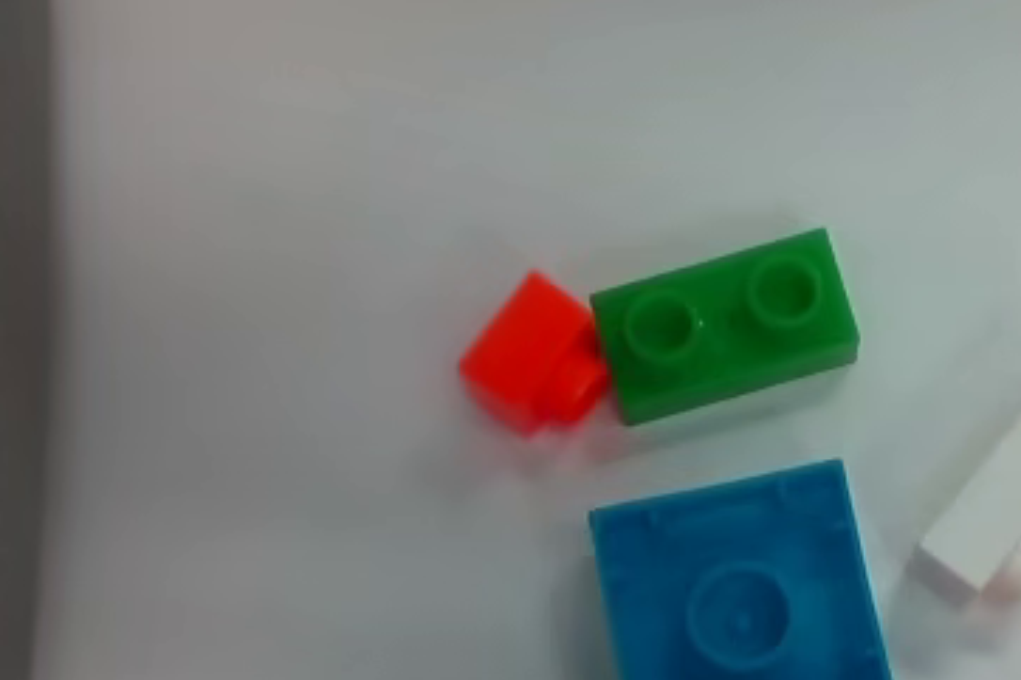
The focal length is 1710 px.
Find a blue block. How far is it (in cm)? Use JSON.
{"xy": [740, 605], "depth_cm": 21.0}
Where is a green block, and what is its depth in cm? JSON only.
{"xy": [760, 317], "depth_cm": 21.4}
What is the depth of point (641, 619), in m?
0.209
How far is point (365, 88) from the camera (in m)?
0.234
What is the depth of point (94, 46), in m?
0.236
